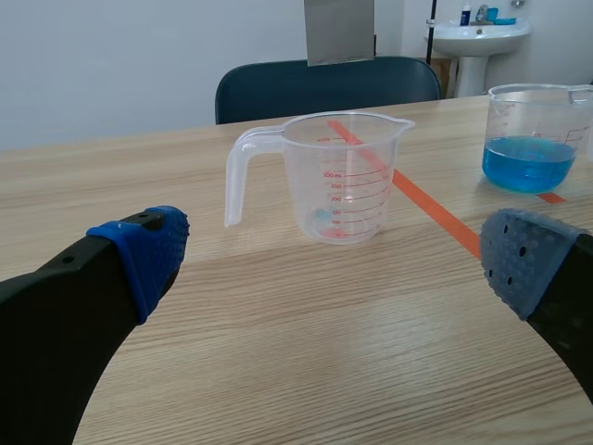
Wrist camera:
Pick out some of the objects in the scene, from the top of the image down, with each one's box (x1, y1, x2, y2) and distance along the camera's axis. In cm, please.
dark blue bottle: [461, 1, 471, 26], 221.8 cm
white pedestal sink: [434, 19, 533, 97], 200.5 cm
dark blue chair: [216, 57, 441, 124], 67.5 cm
clear plastic measuring cup: [483, 84, 593, 193], 31.9 cm
clear plastic measuring cup: [225, 112, 414, 244], 23.9 cm

